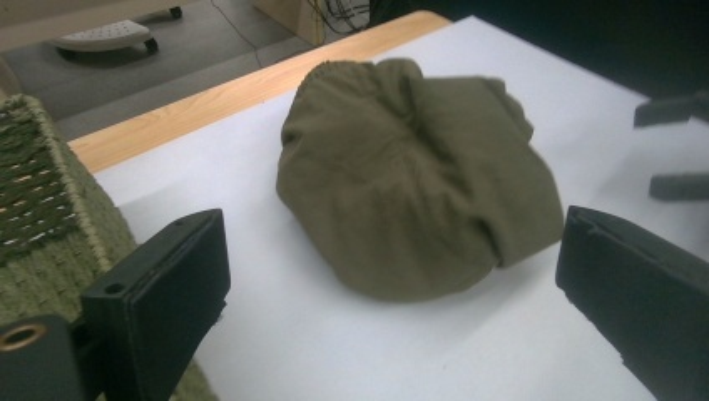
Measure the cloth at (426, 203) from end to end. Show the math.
Physical size: about 19.6 cm
Opposite edges: (355, 62), (469, 287)
Size in the image = sqrt((469 - 355)^2 + (287 - 62)^2) = 252 px
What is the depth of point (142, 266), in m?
0.066
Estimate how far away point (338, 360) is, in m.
0.253
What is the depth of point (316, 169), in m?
0.274
